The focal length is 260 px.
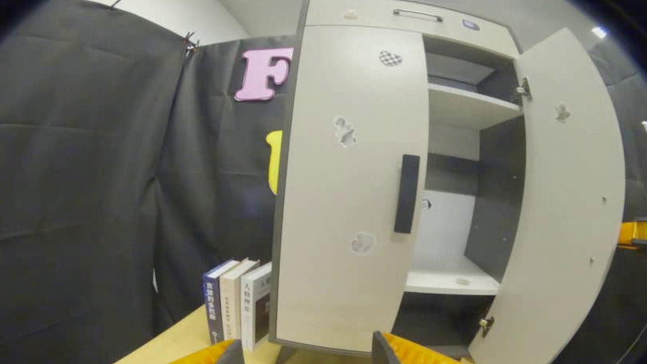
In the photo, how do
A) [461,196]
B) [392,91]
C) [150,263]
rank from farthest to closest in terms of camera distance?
[150,263] > [461,196] > [392,91]

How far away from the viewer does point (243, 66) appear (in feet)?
3.58

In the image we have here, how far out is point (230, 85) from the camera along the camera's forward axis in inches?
42.76

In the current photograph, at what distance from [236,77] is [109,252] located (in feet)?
3.49

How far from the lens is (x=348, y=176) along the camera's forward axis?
1.601 ft

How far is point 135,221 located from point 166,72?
85.9 centimetres

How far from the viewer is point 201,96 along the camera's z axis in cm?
108.7

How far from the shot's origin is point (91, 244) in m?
0.64

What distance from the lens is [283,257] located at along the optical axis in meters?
0.51

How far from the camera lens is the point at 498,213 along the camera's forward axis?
1.897 ft

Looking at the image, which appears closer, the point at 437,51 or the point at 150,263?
the point at 437,51

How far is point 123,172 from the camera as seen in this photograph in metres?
0.82

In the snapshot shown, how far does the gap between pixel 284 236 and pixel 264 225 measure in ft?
1.77

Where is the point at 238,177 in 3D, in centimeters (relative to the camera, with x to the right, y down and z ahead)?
(-35.9, -2.7, 103.7)

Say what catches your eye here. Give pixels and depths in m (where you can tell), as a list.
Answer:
- dark vertical handle [407,194]: 0.442 m
- shelves [462,105]: 0.553 m
- pale double-door shoe cabinet [355,14]

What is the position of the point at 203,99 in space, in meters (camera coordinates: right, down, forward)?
(-0.569, -0.481, 1.085)

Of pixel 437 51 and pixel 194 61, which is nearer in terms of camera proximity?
pixel 437 51

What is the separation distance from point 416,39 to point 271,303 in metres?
0.77
